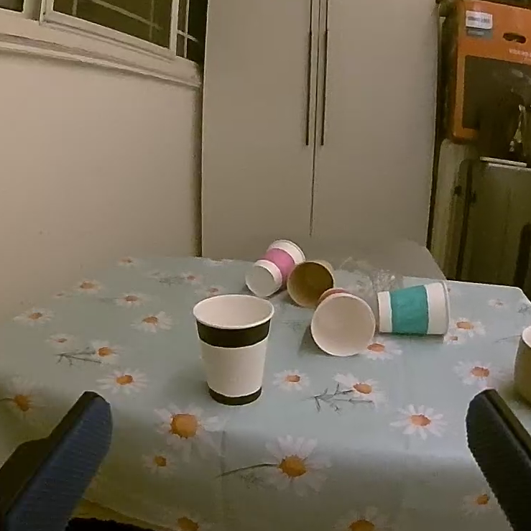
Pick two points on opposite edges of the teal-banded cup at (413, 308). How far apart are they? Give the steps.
Real span ~ 6.2 cm
Edges: (413, 286), (413, 334)
Apparent span = 334 - 286 = 48 px
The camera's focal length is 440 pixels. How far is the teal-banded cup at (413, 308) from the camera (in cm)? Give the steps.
Depth = focal length * real span / apparent span = 440 * 6.2 / 48 = 56.8 cm
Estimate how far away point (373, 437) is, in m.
0.37
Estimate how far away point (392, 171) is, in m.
1.77
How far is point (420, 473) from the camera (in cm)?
33.8
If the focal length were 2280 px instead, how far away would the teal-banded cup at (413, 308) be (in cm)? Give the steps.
Depth = focal length * real span / apparent span = 2280 * 6.2 / 48 = 294.5 cm
